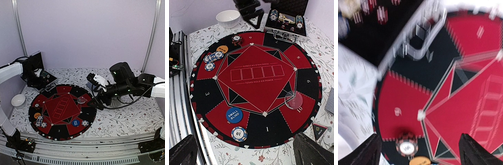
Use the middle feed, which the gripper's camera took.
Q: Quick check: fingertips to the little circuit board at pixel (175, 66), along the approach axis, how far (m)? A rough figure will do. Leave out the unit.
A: 0.34
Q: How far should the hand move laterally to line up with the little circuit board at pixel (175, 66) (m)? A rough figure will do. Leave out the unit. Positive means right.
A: -0.27
